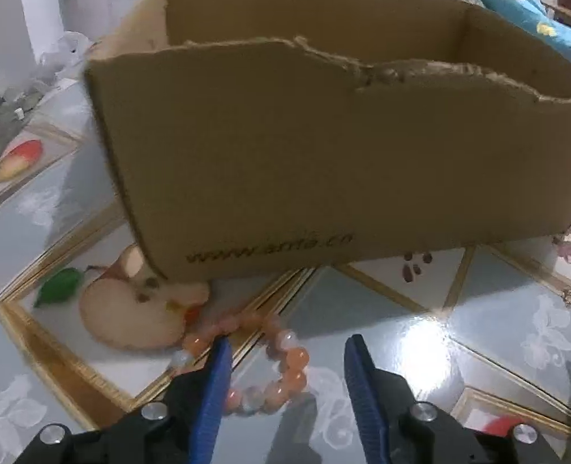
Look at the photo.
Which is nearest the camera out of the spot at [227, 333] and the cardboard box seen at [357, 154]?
cardboard box seen at [357, 154]
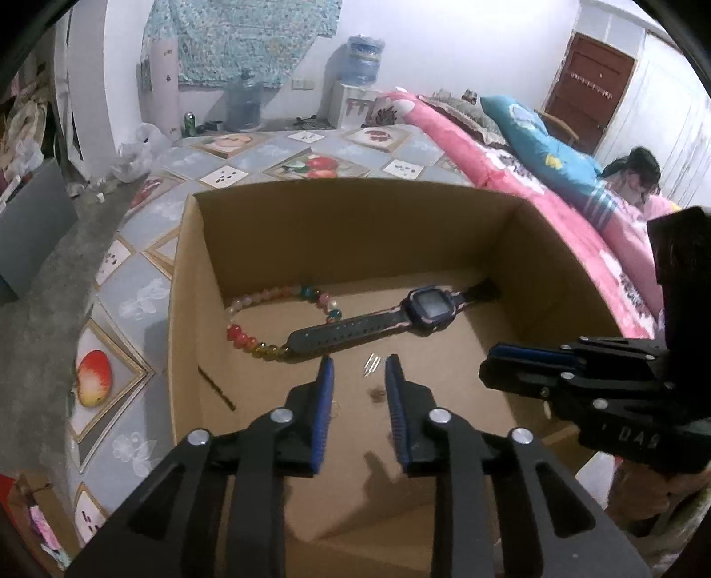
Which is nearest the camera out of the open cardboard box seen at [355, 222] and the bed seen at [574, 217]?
open cardboard box
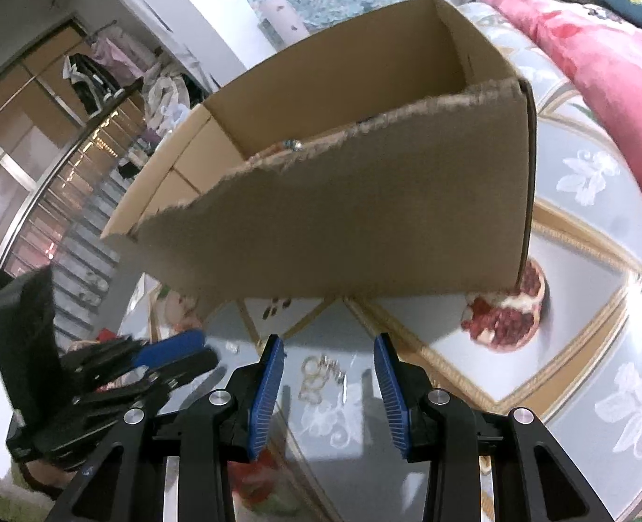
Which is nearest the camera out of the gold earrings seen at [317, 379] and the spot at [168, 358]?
gold earrings seen at [317, 379]
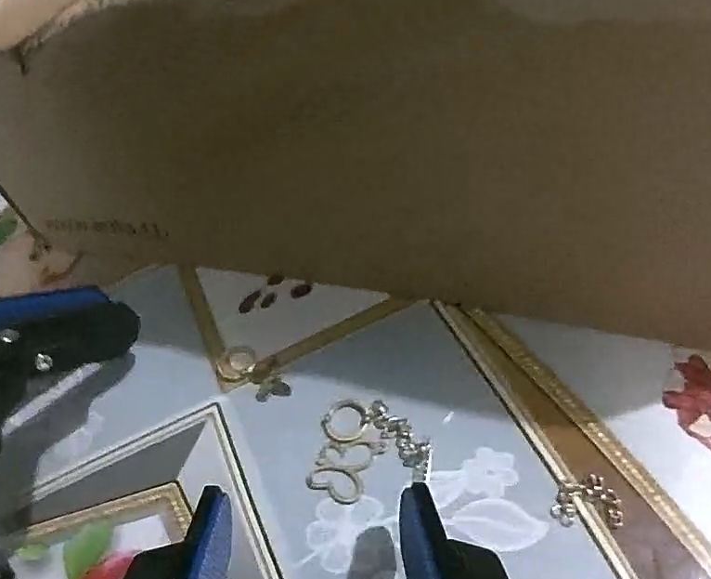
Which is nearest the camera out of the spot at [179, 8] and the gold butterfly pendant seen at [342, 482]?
spot at [179, 8]
